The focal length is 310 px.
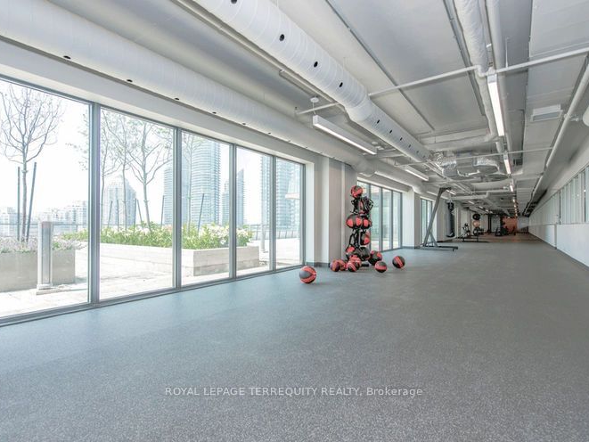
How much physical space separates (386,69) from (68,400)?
185 inches

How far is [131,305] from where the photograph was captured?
13.6ft

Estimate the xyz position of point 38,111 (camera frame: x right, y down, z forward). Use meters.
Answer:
(-2.99, -1.28, 3.67)

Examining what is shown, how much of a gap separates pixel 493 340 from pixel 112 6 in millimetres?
4812

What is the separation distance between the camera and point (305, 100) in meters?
5.31

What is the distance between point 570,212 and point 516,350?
31.9 ft

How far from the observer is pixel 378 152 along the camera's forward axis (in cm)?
801

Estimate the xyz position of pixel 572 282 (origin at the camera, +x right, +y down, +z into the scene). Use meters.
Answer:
(4.96, 1.10, 5.63)

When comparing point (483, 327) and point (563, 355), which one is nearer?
point (563, 355)

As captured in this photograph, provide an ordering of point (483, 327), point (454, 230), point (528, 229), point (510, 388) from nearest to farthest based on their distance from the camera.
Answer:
point (510, 388) < point (483, 327) < point (454, 230) < point (528, 229)

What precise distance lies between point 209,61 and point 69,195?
2.44 meters

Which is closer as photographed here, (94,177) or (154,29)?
(154,29)

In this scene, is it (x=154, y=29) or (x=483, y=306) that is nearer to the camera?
(x=154, y=29)

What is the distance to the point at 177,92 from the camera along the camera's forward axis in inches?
138

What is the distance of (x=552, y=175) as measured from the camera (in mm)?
11616

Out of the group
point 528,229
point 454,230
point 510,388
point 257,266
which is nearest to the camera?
point 510,388

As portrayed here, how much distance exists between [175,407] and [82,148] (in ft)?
11.7

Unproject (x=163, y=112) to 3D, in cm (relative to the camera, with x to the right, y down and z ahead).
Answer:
(-179, -148, 430)

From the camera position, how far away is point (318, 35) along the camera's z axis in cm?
357

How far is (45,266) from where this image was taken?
381 cm

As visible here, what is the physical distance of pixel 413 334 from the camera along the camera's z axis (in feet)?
10.0

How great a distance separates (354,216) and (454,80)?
149 inches

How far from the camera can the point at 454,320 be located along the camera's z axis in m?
3.51
